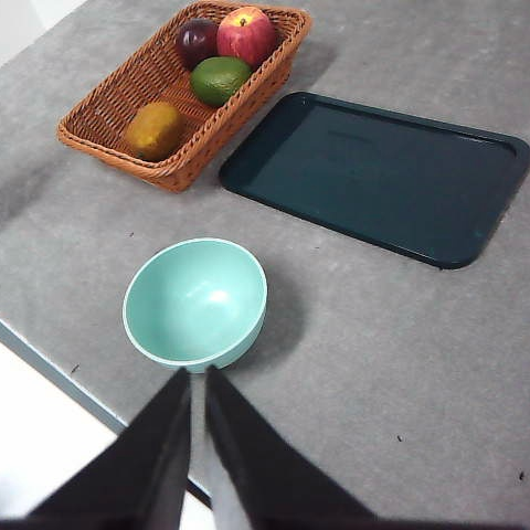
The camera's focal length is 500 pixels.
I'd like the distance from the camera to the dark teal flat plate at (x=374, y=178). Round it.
It's about 49 centimetres away.

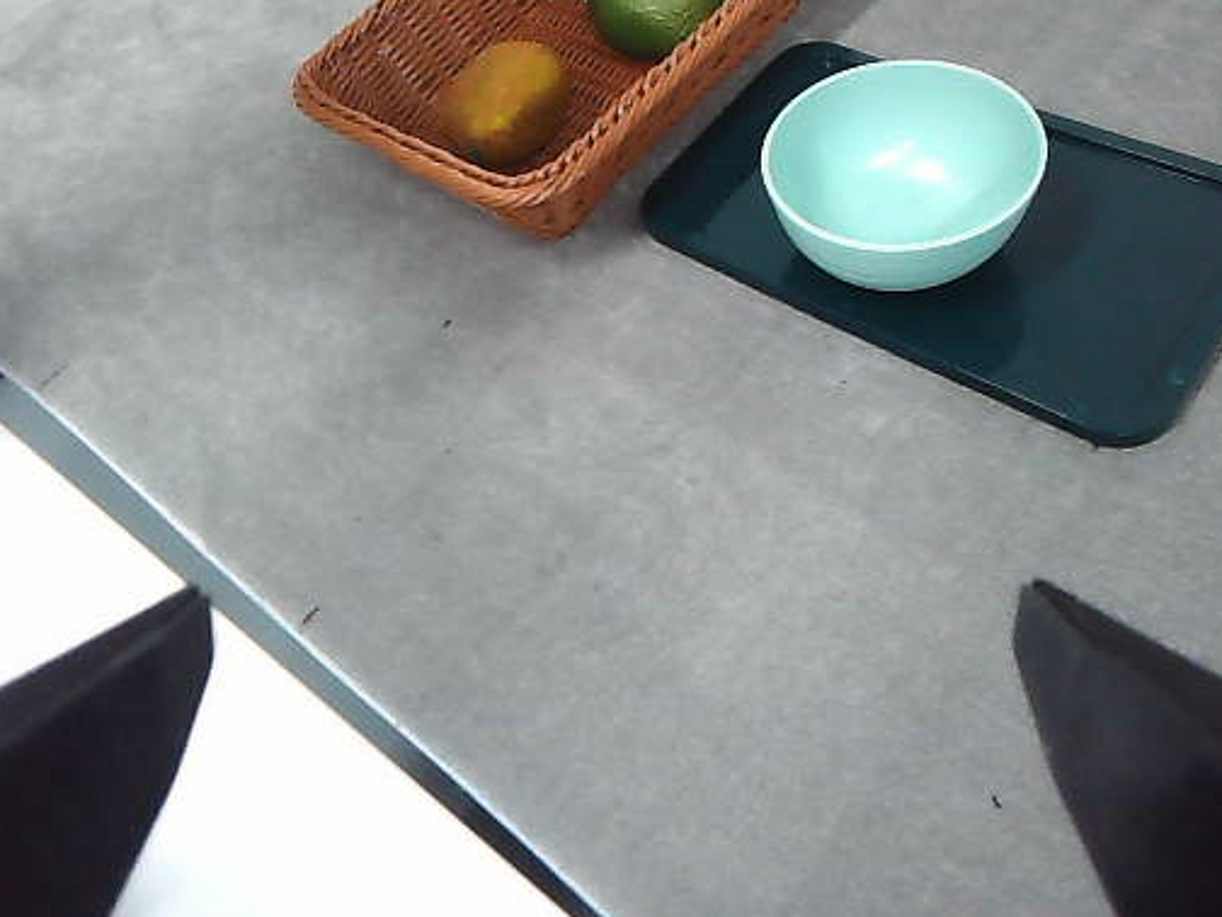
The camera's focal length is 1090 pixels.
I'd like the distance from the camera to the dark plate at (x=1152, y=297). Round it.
It's about 47 centimetres away.

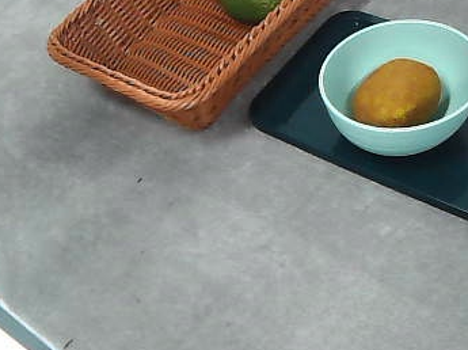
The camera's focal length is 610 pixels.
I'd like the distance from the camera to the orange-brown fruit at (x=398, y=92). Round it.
It's about 46 centimetres away.

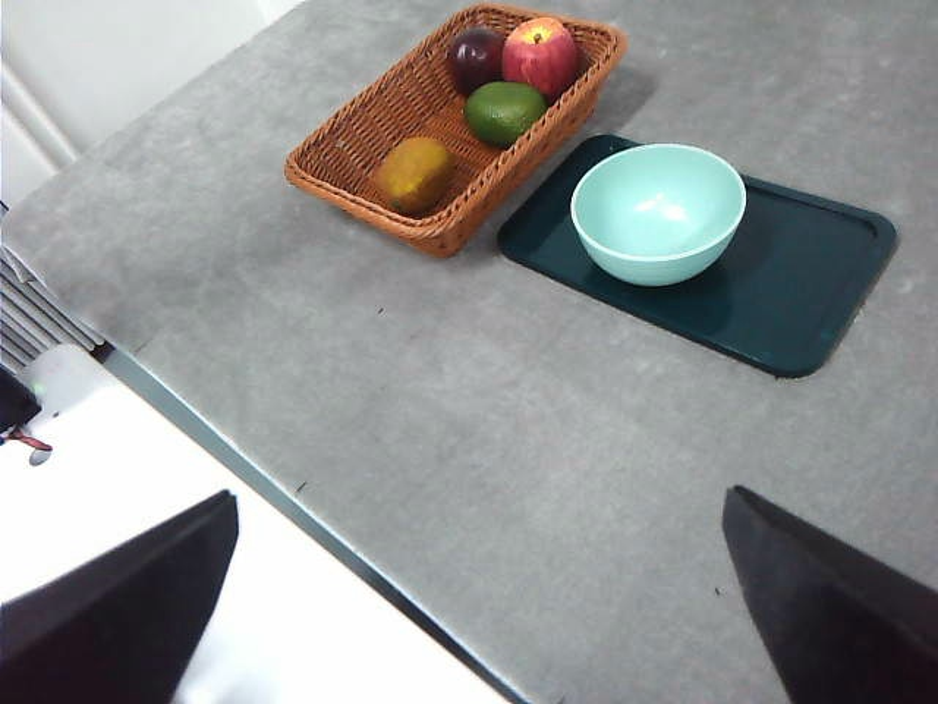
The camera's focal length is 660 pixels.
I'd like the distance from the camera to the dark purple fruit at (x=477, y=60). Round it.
It's about 61 centimetres away.

